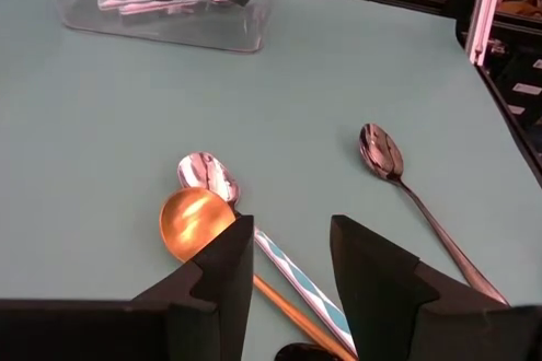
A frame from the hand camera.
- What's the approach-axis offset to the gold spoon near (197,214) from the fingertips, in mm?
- 95 mm.
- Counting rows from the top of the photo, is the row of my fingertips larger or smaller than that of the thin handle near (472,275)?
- Smaller.
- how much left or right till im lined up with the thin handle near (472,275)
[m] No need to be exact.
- Right by 0.14 m.
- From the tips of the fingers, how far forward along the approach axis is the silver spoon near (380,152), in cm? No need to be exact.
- 19 cm.
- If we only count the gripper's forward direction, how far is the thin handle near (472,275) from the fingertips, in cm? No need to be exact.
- 10 cm.
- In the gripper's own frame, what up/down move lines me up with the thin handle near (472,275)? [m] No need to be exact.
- Down by 0.10 m.
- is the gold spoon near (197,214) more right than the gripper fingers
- No.
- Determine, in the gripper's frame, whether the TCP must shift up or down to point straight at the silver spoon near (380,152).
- Down.
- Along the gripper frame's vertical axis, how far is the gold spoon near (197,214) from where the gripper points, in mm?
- Down by 45 mm.
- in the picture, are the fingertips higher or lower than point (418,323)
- Higher.
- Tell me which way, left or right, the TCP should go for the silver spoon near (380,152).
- Right.
